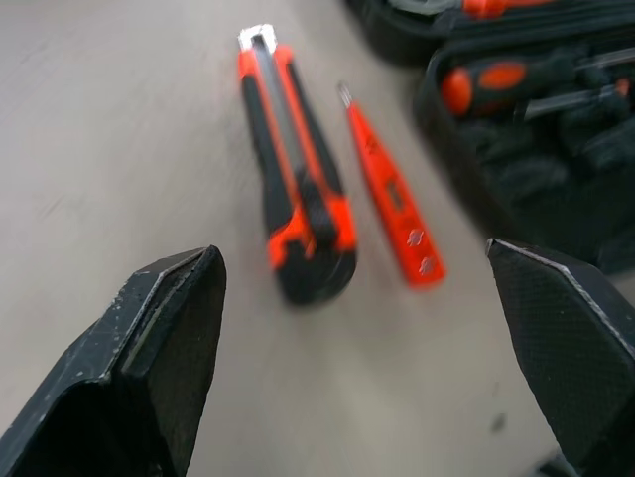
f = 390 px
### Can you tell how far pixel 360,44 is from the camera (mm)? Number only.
207

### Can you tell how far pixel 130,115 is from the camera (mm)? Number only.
165

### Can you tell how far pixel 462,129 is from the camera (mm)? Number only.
187

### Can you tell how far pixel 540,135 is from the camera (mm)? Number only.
194

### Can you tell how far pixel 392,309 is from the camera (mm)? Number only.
154

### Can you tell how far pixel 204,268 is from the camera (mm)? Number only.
83

